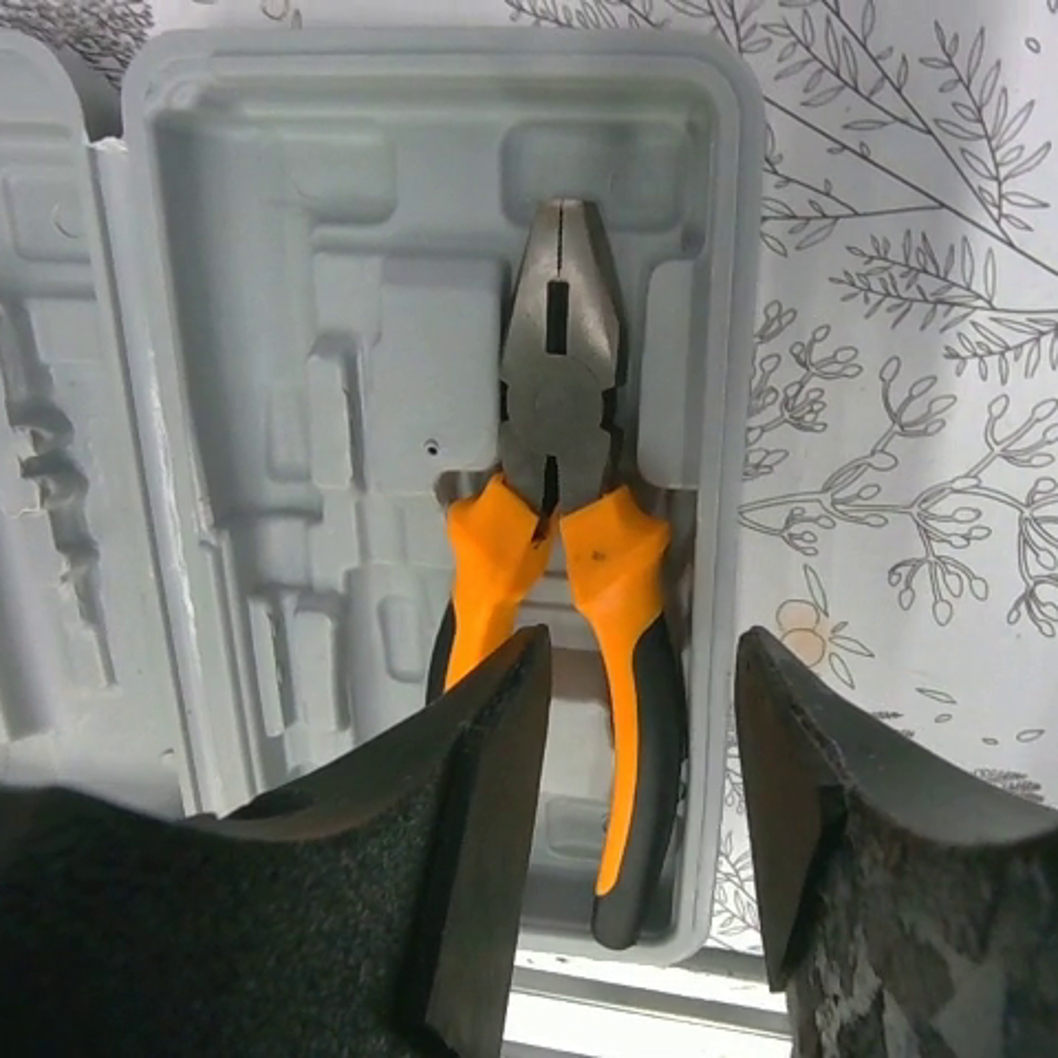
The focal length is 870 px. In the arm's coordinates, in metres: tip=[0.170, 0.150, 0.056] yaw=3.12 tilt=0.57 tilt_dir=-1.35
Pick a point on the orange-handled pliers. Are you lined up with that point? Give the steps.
Orange-handled pliers: at (560, 369)
Spot straight below the gripper: (664, 583)
Gap right in the image ≈ -0.021 m
Gap up in the image ≈ 0.044 m
Image right, in the arm's axes = (cos(yaw), sin(yaw)) = (cos(3.12), sin(3.12)) = (-1.000, 0.022)
Image up, in the arm's axes = (-sin(yaw), cos(yaw)) = (-0.022, -1.000)
Move = gap right × image right + gap up × image up = -0.021 × (-1.000, 0.022) + 0.044 × (-0.022, -1.000) = (0.020, -0.044) m
New position = tip + move = (0.170, 0.150) + (0.020, -0.044) = (0.190, 0.106) m
Distance to move = √(0.020² + (-0.044)²) = 0.048 m
Lined up (within 0.02 m)? 0.048 ≥ 0.02, so no
